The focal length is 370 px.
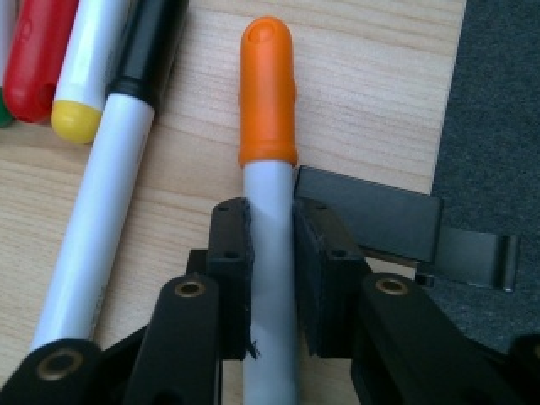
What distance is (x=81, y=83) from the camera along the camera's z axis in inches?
4.14

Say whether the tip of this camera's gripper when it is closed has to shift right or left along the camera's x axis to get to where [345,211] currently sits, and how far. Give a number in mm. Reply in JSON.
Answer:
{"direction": "right", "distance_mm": 23}

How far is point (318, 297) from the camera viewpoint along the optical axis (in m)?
0.07

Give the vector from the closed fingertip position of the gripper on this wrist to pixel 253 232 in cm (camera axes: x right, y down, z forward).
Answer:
(-0.3, 0.0, -2.6)

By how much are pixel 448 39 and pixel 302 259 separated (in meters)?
0.10

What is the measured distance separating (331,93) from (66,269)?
9.7cm

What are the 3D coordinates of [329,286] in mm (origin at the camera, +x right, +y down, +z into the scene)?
(11, 16, 71)

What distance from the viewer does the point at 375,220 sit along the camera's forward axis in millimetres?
113

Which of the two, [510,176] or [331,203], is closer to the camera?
[331,203]

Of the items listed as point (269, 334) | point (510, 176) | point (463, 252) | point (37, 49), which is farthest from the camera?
point (510, 176)

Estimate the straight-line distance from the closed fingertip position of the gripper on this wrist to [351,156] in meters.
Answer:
0.04

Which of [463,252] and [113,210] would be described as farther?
[463,252]

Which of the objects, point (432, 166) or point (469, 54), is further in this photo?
point (469, 54)

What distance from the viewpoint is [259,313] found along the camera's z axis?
83 millimetres

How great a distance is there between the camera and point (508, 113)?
2.840 feet

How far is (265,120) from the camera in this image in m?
0.09

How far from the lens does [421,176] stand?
0.12m

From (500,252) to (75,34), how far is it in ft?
0.53

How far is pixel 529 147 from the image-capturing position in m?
0.85

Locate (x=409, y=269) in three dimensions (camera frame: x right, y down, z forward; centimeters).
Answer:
(4.3, 2.1, 11.8)

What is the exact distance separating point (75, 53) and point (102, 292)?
7.3cm

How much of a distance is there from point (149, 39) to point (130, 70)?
0.037ft

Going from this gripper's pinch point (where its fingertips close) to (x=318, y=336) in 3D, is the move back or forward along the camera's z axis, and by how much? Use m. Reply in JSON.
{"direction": "back", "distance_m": 0.037}

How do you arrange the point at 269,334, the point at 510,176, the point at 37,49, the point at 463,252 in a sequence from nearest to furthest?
the point at 269,334
the point at 37,49
the point at 463,252
the point at 510,176

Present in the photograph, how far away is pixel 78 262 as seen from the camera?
0.10 meters

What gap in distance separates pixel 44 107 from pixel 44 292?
0.06m

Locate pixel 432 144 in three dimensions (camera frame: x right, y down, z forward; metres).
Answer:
(0.052, -0.019, 0.123)
